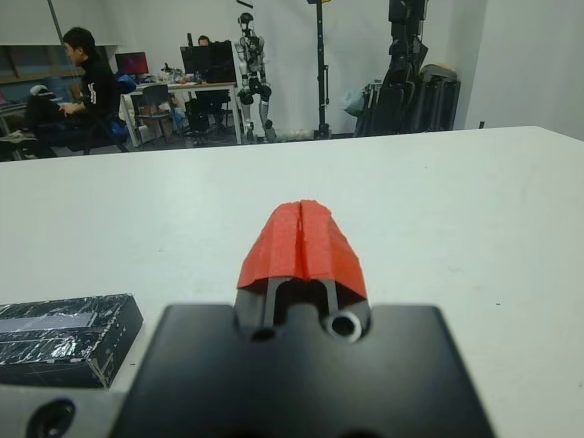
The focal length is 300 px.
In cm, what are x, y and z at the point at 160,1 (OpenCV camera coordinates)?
(-147.5, -243.8, 348.2)

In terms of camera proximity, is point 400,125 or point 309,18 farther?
point 309,18

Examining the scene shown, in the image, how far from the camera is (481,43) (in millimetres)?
2545

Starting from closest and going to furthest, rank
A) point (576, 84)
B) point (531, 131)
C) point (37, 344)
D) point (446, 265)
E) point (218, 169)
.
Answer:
point (37, 344) → point (446, 265) → point (218, 169) → point (531, 131) → point (576, 84)

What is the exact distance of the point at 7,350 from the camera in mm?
168

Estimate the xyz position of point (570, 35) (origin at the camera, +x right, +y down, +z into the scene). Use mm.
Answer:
(1648, -1089, 1731)

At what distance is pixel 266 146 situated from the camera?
633 millimetres

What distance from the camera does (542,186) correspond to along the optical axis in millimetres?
373

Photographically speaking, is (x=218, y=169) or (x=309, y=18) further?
(x=309, y=18)

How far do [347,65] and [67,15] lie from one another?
3.10 metres

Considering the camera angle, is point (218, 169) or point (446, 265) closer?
point (446, 265)

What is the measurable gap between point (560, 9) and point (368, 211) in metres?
2.46

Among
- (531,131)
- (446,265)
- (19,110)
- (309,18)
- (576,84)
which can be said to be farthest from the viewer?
(309,18)

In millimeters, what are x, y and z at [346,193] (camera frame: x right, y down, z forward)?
(72, -33, 393)

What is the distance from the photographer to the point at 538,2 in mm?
1931

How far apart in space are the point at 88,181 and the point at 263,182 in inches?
11.78

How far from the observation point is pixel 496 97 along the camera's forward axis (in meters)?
2.43

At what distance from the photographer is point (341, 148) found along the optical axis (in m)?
0.58

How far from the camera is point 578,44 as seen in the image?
1.69 metres

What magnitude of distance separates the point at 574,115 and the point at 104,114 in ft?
10.15

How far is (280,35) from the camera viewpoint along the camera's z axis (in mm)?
3227

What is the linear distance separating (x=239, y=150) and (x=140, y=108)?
10.016 ft

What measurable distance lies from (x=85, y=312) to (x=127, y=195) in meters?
0.28
